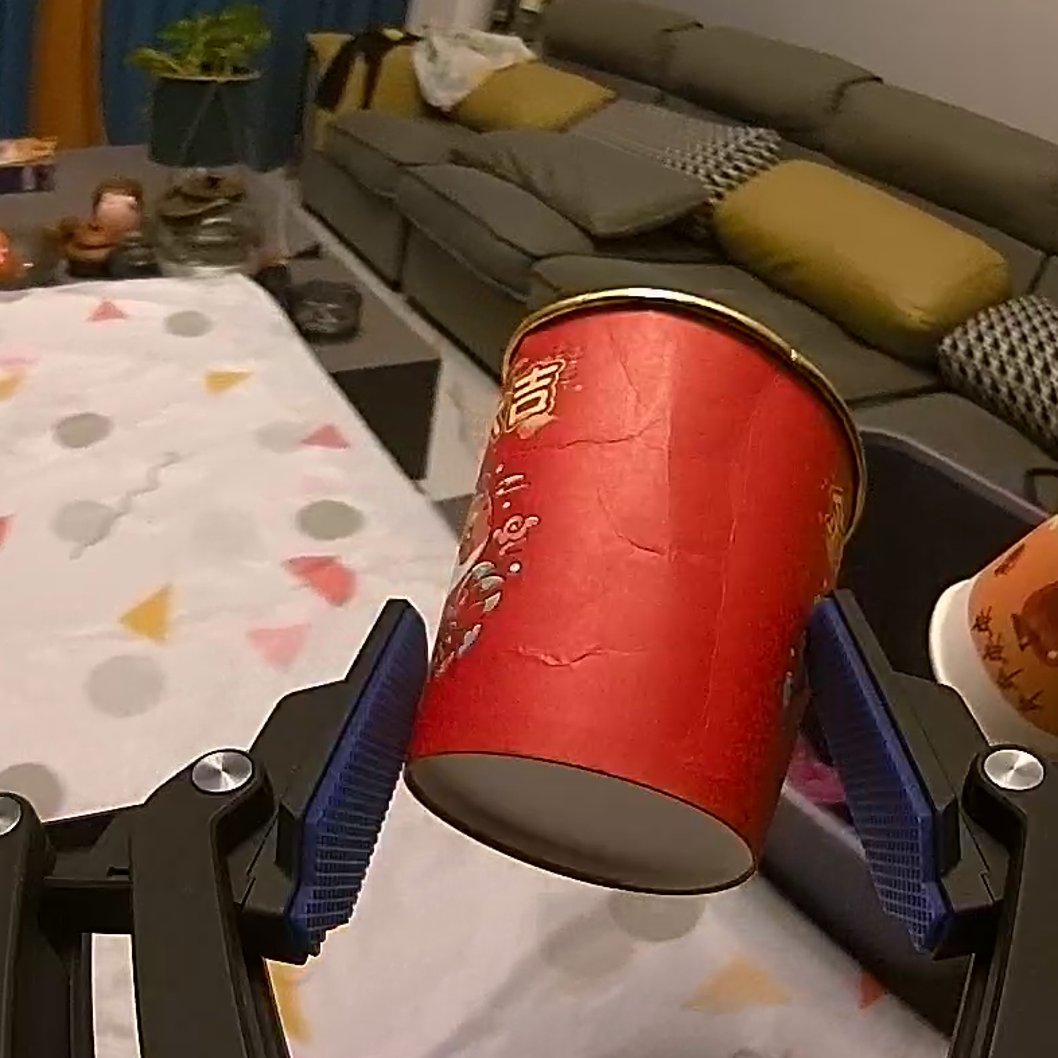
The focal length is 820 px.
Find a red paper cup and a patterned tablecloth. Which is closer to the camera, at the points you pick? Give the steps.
Red paper cup: pixel (644, 580), depth: about 9.9 cm
Patterned tablecloth: pixel (92, 500), depth: about 33.2 cm
Comparison: 9.9 < 33.2
Answer: red paper cup
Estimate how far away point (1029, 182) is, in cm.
159.7
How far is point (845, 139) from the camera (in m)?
1.93
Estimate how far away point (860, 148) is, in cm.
190.4
